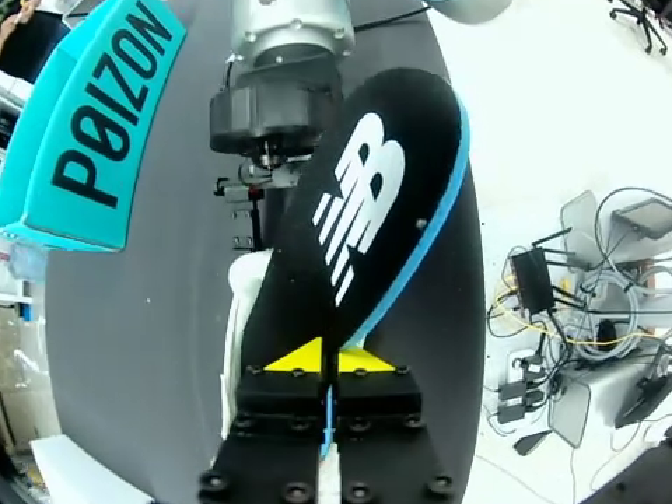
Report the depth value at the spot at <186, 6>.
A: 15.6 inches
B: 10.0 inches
A
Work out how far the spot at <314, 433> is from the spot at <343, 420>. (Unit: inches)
0.4 inches
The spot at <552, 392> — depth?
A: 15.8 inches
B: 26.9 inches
B
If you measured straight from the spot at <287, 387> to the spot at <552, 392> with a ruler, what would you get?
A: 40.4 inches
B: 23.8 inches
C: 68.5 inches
A
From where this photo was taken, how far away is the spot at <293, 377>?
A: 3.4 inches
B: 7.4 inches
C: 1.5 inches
A
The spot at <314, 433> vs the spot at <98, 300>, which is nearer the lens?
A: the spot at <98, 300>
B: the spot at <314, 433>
B
